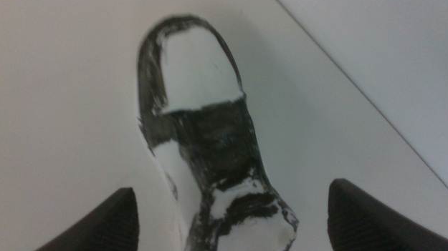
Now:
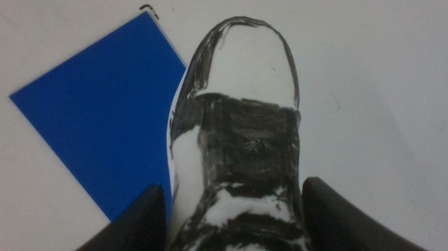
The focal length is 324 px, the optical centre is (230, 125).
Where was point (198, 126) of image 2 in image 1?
moved
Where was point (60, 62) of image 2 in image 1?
out of view
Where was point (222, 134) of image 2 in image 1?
moved
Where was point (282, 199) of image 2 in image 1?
on the gripper
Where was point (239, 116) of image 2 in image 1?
moved
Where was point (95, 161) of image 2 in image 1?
out of view
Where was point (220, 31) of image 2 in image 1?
moved
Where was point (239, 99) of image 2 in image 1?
moved
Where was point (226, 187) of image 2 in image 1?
moved
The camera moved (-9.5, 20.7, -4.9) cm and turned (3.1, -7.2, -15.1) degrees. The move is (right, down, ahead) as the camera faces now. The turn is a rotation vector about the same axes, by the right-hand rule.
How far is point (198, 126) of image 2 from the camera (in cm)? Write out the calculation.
In image 1: it moved, so can't triangulate
Depth by eye: about 10.6 cm
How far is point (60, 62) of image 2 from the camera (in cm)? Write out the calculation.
In image 1: out of view, so can't triangulate
Depth by eye: about 20.1 cm
